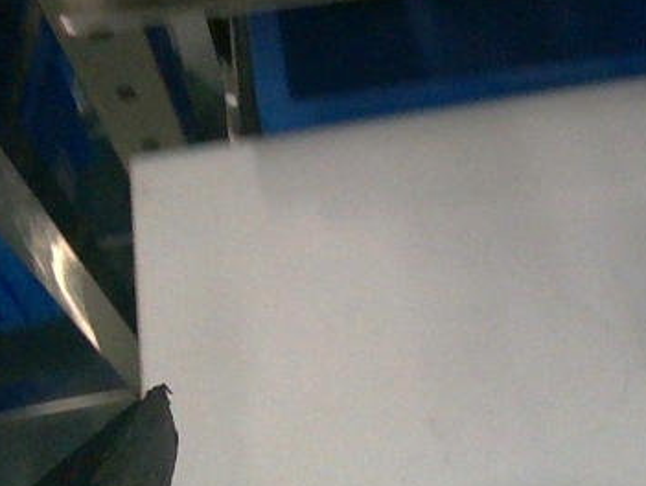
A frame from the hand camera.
Q: distance camera the surface at [359, 381]
A: Approx. 26.1 cm.
Q: Depth reading at the surface at [356, 433]?
A: Approx. 25.1 cm.
Q: depth from camera for the surface at [438, 321]
A: Approx. 27.1 cm.
